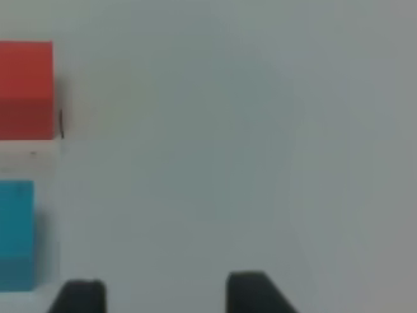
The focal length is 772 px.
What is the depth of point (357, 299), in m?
0.397
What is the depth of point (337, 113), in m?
0.474
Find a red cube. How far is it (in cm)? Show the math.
Location: (14, 84)
Edge pixels: (16, 41), (16, 139)
Apparent span = 139 - 41 = 98 px
Physical span ≈ 5.4 cm
Distance = focal length × physical span / apparent span = 772 × 5.4 / 98 = 42.5 cm
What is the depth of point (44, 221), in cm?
40.7
